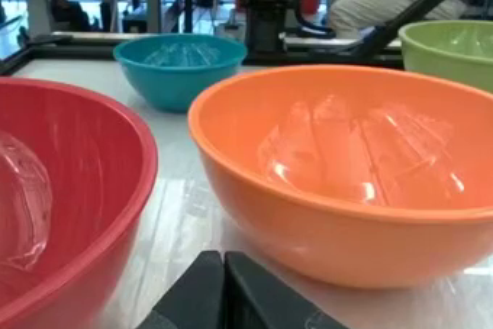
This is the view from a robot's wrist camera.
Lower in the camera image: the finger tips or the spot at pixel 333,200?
The finger tips.
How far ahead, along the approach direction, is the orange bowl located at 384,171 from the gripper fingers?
9in.
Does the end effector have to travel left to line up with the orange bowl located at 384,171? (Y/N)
N.
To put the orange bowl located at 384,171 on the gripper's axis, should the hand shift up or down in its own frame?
Down.
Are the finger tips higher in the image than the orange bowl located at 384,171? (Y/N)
N.
